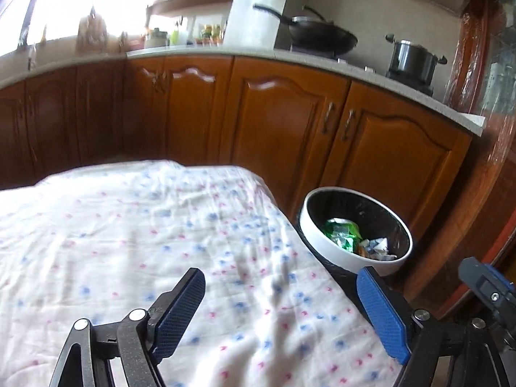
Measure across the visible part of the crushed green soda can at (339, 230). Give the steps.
True size ≈ 6.3 cm
Edges: (325, 222), (359, 241)
Size in pixels = √((359 − 325)² + (241 − 222)²) = 39 px
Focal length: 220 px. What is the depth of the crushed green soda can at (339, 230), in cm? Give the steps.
Distance from the camera = focal length × true size / size in pixels = 220 × 6.3 / 39 = 35.5 cm
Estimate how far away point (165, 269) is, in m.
0.225
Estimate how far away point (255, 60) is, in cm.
68.9
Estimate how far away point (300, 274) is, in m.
0.264
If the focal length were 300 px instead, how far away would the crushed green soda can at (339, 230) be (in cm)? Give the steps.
Distance from the camera = focal length × true size / size in pixels = 300 × 6.3 / 39 = 48.5 cm
